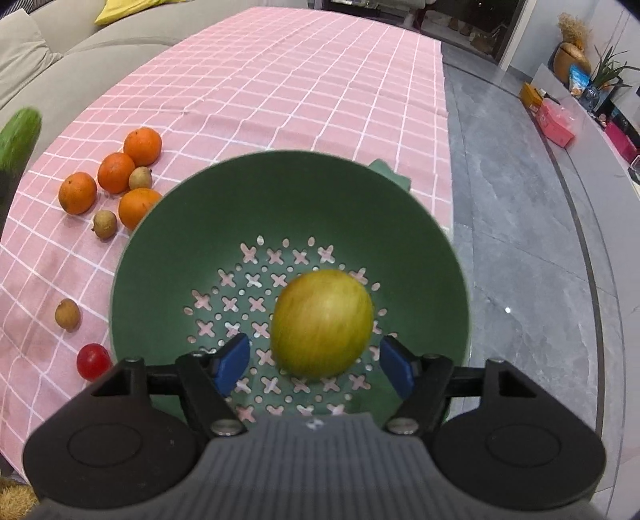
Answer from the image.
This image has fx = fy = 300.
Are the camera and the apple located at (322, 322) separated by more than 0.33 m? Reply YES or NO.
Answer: NO
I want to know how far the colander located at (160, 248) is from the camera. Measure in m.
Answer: 0.168 m
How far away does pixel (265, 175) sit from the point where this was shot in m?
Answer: 0.197 m
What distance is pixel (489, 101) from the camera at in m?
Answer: 1.352 m
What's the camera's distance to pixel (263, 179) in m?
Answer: 0.199 m
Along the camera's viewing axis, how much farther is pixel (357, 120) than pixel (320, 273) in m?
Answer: 0.176 m
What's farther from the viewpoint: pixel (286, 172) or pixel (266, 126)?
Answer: pixel (266, 126)
